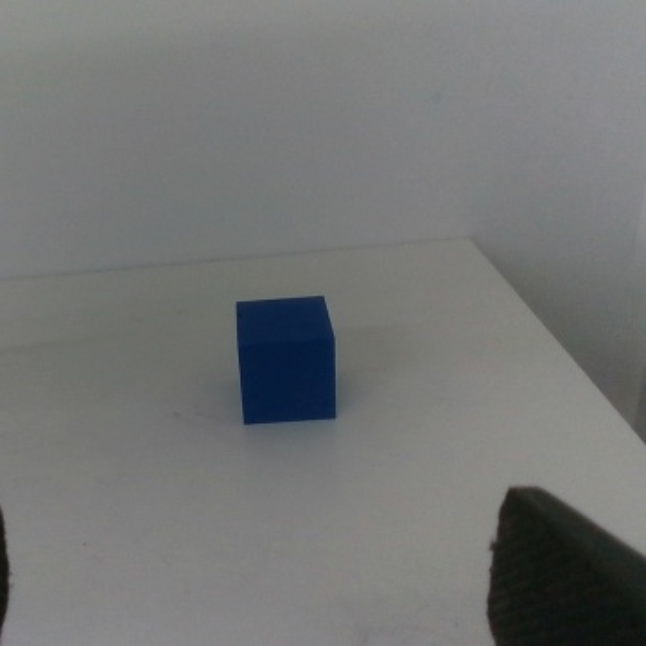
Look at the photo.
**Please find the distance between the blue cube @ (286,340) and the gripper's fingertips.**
12.2 in

